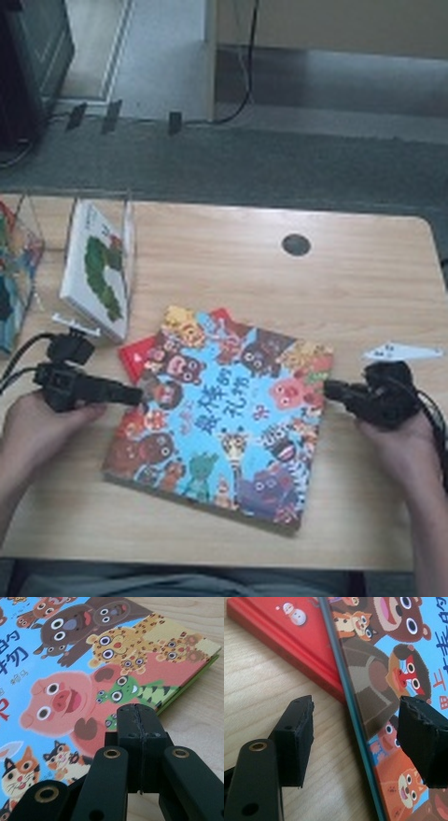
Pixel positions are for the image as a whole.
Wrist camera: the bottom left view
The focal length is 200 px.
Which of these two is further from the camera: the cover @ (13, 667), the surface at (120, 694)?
The cover @ (13, 667) is further away.
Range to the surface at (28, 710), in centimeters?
13.6 centimeters from the camera.
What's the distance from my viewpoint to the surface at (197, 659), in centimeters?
It's roughly 11.7 centimeters from the lens.
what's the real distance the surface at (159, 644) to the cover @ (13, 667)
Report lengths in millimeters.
Somewhere around 113 millimeters.
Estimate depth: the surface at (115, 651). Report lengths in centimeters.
It's roughly 13.9 centimeters from the lens.
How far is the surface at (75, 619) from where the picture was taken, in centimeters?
It's about 16.7 centimeters away.
